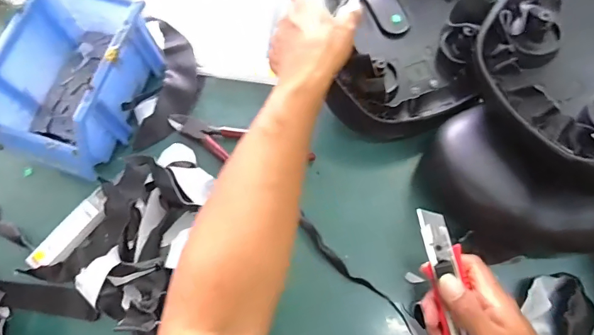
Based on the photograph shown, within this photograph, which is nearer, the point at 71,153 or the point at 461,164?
the point at 461,164

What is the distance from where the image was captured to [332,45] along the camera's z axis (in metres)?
0.337

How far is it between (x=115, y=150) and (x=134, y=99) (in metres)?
0.061

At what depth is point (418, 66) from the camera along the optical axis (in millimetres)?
420

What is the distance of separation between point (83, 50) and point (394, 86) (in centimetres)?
35.5

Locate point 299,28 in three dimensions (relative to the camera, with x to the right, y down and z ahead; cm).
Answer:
(0.3, -11.0, 34.7)

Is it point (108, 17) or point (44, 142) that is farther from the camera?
point (108, 17)

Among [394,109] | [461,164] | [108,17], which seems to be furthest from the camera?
[108,17]

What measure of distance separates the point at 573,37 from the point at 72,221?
0.480 metres

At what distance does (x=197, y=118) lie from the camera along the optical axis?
46.0 centimetres

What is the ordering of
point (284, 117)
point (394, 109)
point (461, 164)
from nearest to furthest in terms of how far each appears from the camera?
point (284, 117), point (461, 164), point (394, 109)

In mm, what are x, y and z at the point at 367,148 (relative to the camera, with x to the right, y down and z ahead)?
(74, -19, 429)

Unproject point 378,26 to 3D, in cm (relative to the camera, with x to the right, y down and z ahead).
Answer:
(8.4, -14.0, 43.2)

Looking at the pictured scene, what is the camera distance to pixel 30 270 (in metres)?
0.404

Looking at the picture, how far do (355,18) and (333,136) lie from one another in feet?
0.373

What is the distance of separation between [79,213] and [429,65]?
0.377 metres

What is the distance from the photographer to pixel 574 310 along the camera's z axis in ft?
1.130

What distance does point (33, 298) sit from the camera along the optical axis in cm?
40.0

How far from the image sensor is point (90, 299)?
1.247 feet

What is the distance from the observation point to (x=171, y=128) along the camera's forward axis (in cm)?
45.8

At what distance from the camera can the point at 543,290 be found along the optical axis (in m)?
0.356

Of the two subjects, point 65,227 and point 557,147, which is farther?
point 65,227
